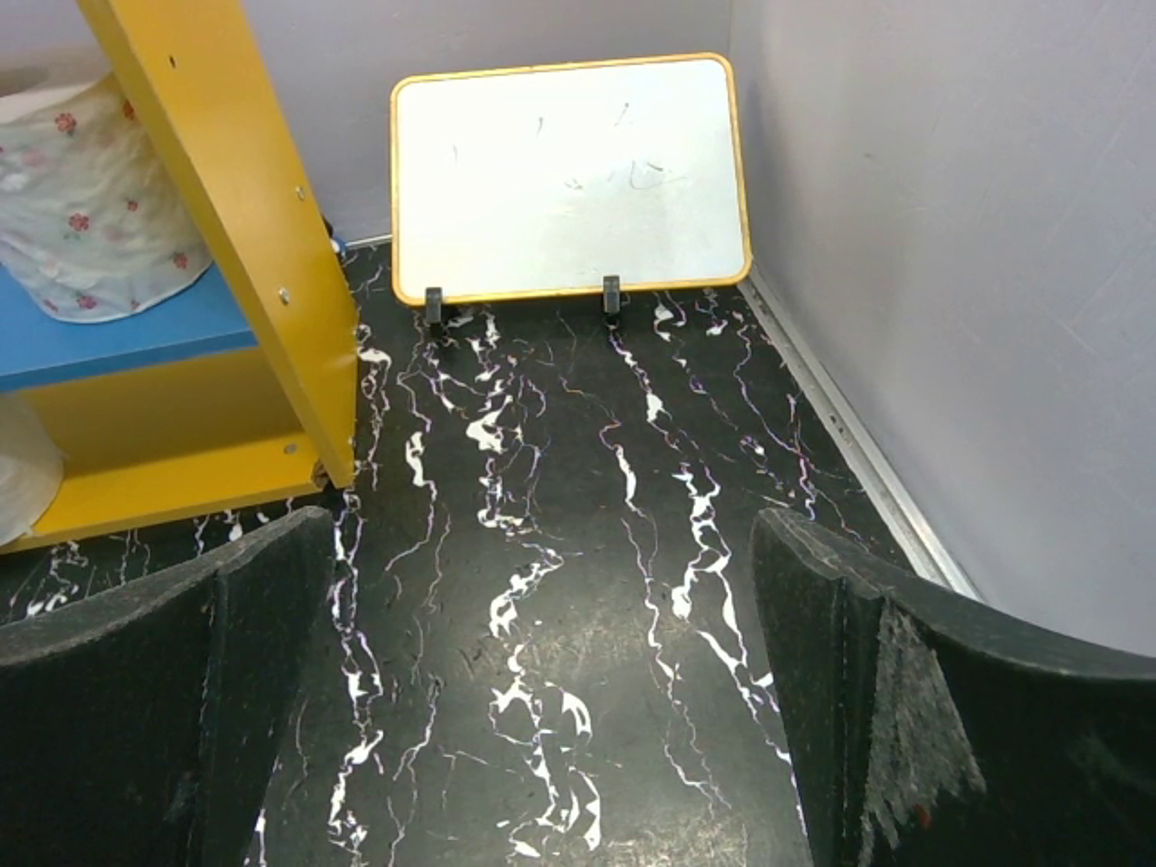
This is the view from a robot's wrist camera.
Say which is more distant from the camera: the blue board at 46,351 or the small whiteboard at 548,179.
The small whiteboard
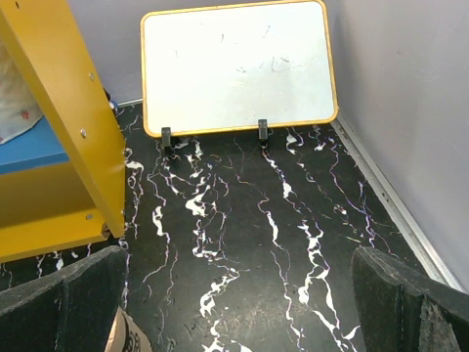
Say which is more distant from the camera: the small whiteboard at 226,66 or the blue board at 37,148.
The small whiteboard
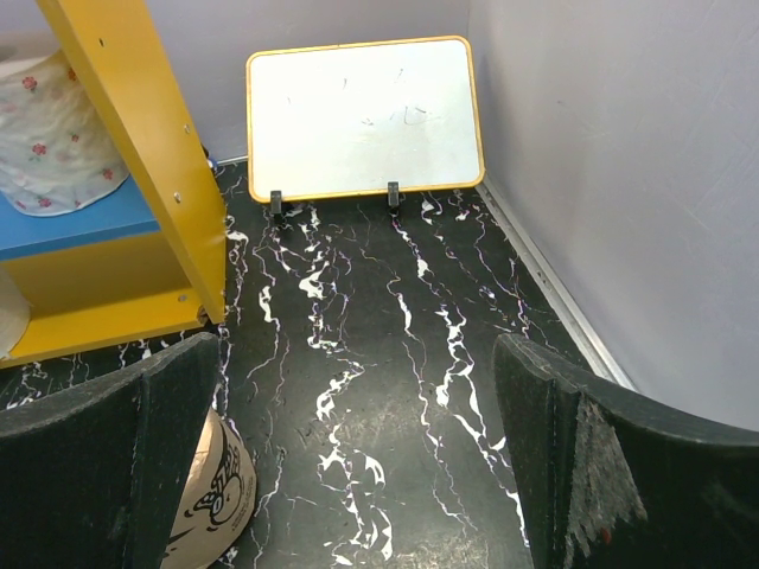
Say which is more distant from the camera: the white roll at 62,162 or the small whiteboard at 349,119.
The small whiteboard
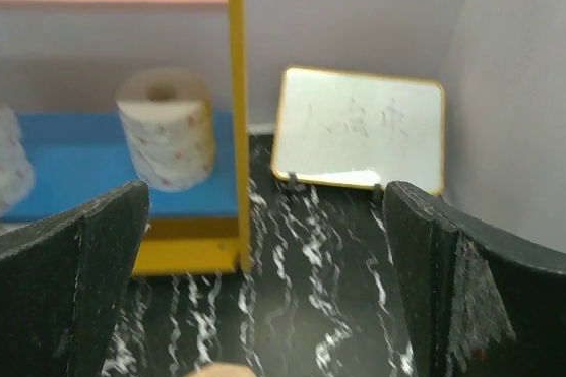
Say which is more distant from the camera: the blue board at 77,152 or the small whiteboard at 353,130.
The small whiteboard
